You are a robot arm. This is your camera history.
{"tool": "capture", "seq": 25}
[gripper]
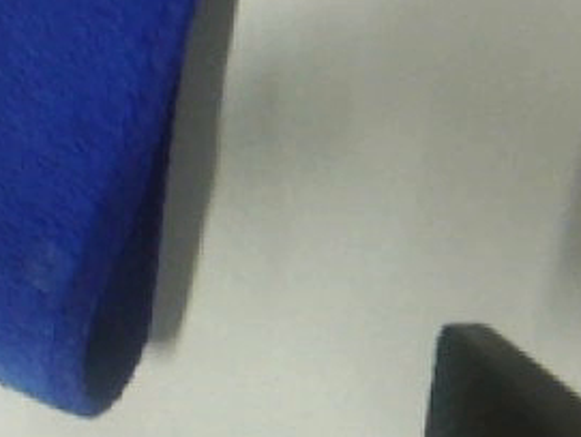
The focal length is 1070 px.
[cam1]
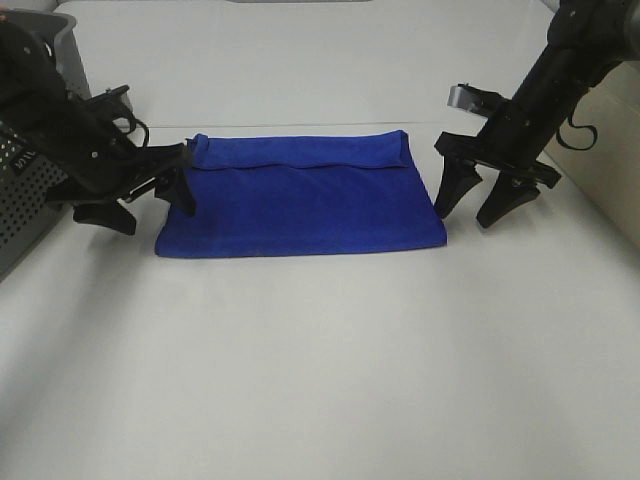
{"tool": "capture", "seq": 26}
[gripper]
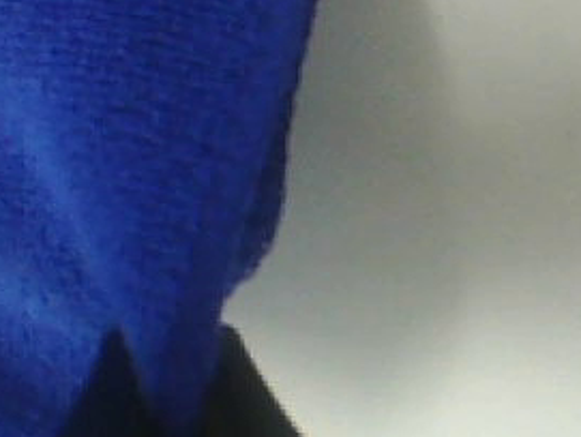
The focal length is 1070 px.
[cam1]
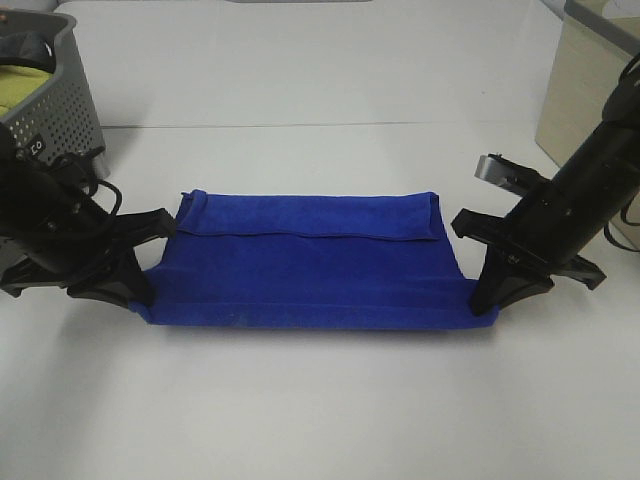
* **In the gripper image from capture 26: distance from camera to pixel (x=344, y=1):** 125 mm
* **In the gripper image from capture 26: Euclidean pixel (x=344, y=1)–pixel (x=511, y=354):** 51 mm
